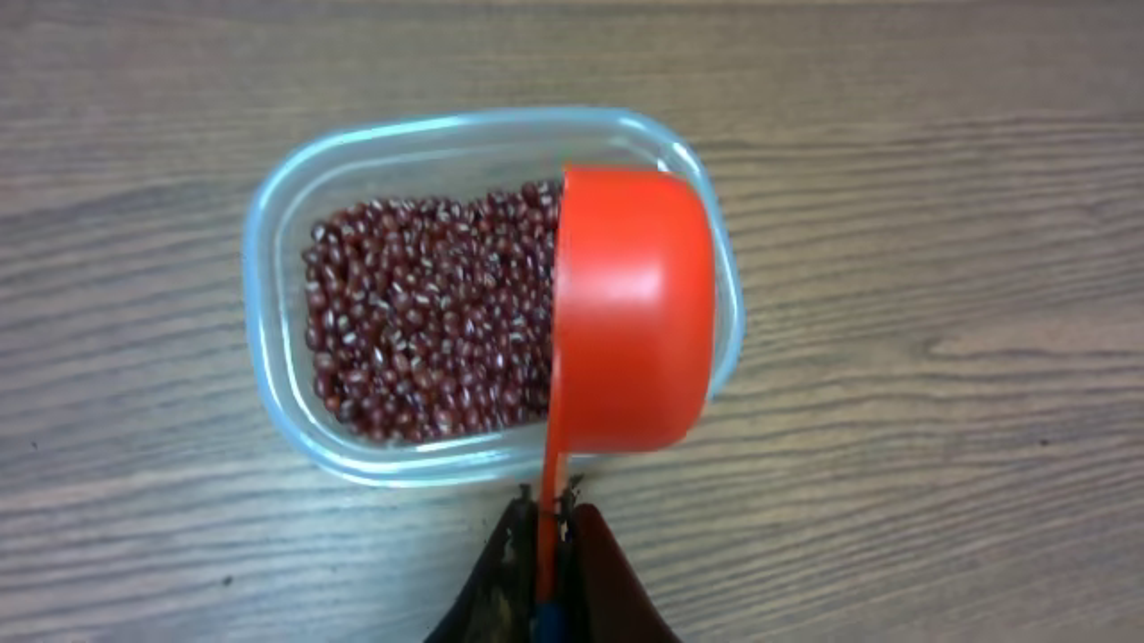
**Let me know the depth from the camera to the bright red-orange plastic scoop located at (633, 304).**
3.8 in.

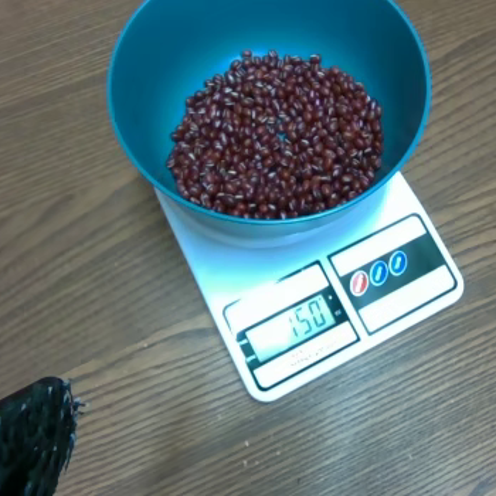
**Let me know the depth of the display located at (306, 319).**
11.2 in.

